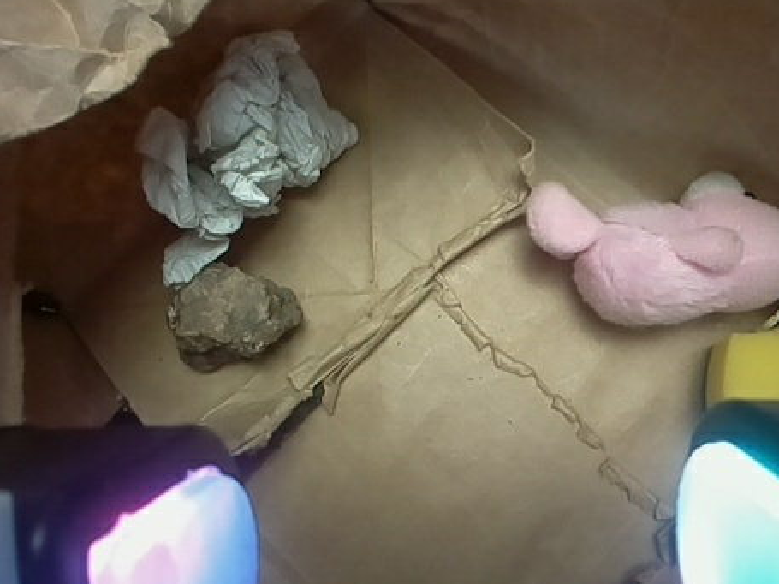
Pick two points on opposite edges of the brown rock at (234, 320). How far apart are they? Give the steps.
True size ≈ 2.8 cm
Endpoints: (203, 271), (257, 356)
Size in the image = √((257 - 203)² + (356 - 271)²) = 101 px
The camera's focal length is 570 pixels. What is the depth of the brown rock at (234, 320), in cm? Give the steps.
Distance from the camera = focal length × true size / size in the image = 570 × 2.8 / 101 = 15.8 cm
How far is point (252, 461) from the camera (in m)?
0.173
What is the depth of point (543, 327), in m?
0.180
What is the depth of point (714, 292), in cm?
15.0
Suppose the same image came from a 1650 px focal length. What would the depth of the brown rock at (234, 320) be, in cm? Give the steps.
Distance from the camera = focal length × true size / size in the image = 1650 × 2.8 / 101 = 45.7 cm
